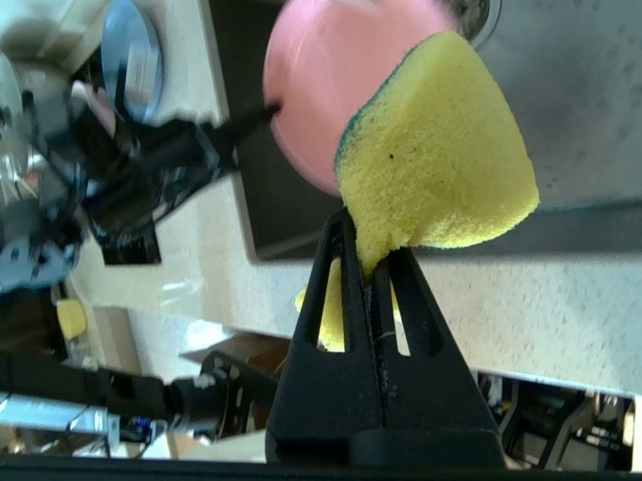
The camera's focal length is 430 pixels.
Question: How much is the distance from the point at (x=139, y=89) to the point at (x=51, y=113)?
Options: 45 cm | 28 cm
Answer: 45 cm

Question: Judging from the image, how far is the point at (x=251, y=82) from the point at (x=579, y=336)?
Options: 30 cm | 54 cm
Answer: 54 cm

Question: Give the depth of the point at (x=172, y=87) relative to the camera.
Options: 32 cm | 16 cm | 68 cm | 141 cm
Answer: 68 cm

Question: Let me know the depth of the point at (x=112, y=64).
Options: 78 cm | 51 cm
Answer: 78 cm

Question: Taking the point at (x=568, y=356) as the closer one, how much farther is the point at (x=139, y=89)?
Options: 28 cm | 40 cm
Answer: 40 cm

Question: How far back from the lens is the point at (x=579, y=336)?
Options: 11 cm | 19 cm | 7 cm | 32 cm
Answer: 32 cm

